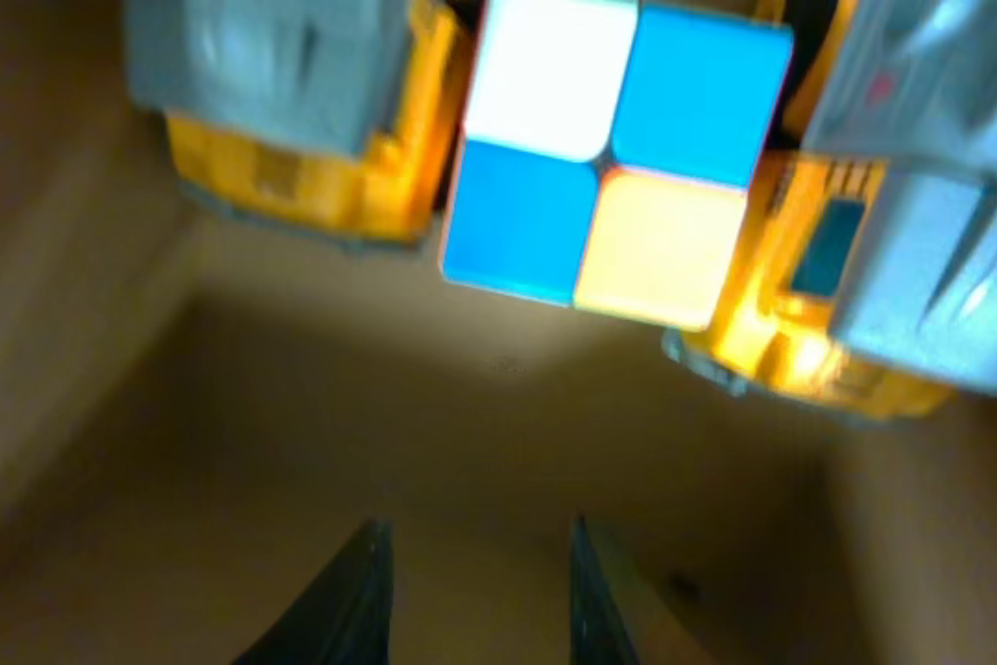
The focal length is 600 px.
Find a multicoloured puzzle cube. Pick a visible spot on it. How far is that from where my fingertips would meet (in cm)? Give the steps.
Where the fingertips would meet: at (462, 550), depth ~ 9.5 cm
Multicoloured puzzle cube: at (626, 89), depth ~ 10.1 cm
Ahead = object depth - fingertip depth = 10.1 - 9.5 = 0.6 cm
Right of the fingertips ~ 2.8 cm
Down from the fingertips ~ -7.6 cm
Total distance = sqrt(ahead**2 + right**2 + down**2) = sqrt(0.6**2 + 2.8**2 + (-7.6)**2) = 8.1 cm
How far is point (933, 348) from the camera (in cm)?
9.1
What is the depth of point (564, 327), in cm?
16.5
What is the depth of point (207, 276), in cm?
16.6
